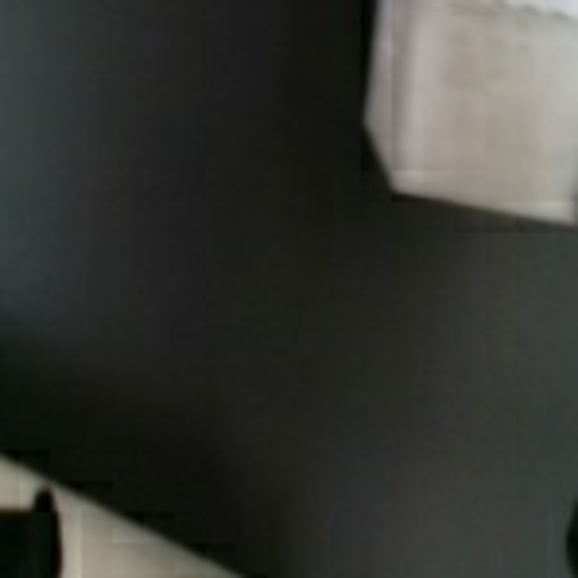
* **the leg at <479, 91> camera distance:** 0.10 meters
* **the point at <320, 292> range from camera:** 0.13 meters
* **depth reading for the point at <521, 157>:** 0.10 meters
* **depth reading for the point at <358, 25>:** 0.12 meters
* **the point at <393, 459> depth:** 0.14 meters
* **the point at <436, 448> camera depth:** 0.14 meters
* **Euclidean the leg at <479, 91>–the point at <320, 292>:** 0.05 meters
